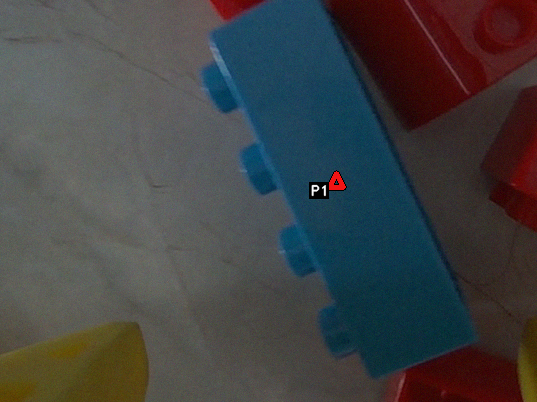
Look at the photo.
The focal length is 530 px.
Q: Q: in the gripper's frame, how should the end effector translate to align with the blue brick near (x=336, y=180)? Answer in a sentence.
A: 0.001 m right and 0.030 m up should do it.
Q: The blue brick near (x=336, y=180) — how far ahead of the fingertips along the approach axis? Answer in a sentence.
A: It's 0.006 m.
